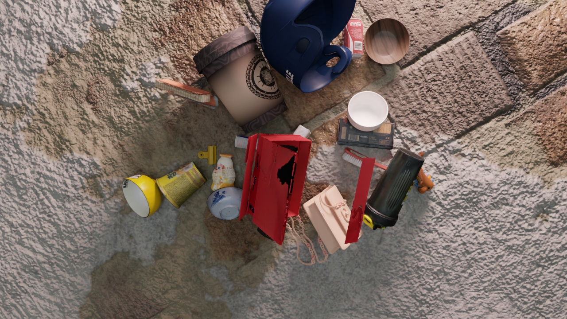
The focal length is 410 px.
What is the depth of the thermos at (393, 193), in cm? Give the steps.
Edge pixels: (409, 151), (372, 229)
Physical span parallel to the image plane ≈ 22.5 cm
Span in pixels = sqrt((409 - 372)^2 + (229 - 151)^2) = 86 px
Depth = focal length * physical span / span in pixels = 410 * 22.5 / 86 = 107.3 cm
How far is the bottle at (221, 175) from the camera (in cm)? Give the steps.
Edge pixels: (220, 153), (217, 189)
Physical span parallel to the image plane ≈ 9.8 cm
Span in pixels = sqrt((220 - 217)^2 + (189 - 153)^2) = 36 px
Depth = focal length * physical span / span in pixels = 410 * 9.8 / 36 = 111.6 cm
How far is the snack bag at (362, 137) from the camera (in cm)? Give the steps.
Edge pixels: (338, 130), (393, 136)
Physical span parallel to the image plane ≈ 15.1 cm
Span in pixels = sqrt((393 - 338)^2 + (136 - 130)^2) = 55 px
Depth = focal length * physical span / span in pixels = 410 * 15.1 / 55 = 112.6 cm
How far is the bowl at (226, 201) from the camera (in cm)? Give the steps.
Edge pixels: (206, 203), (240, 203)
Physical span parallel to the image plane ≈ 9.0 cm
Span in pixels = 240 - 206 = 34 px
Depth = focal length * physical span / span in pixels = 410 * 9.0 / 34 = 108.5 cm
